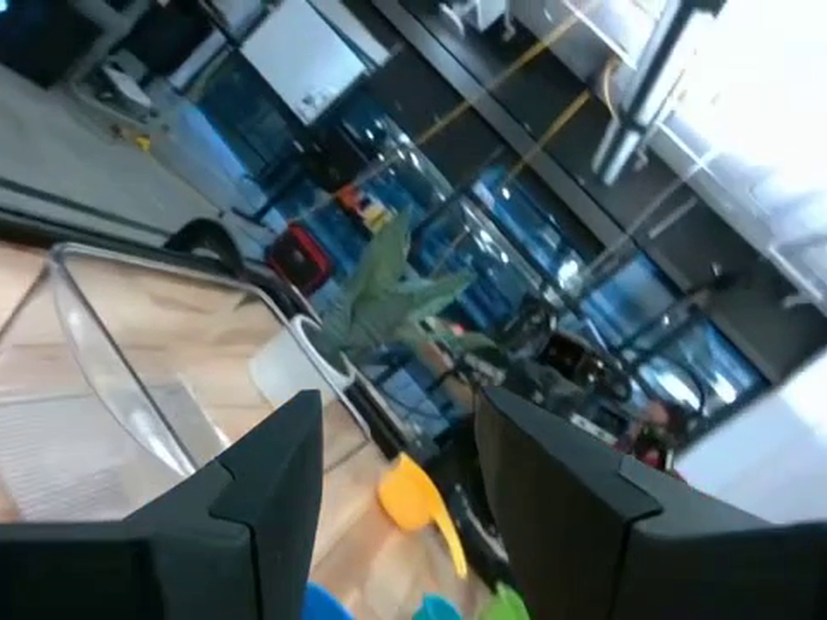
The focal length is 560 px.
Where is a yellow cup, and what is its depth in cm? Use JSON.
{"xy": [409, 498], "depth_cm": 62.2}
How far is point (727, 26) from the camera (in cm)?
262.3
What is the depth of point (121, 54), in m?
3.758
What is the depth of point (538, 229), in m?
3.715
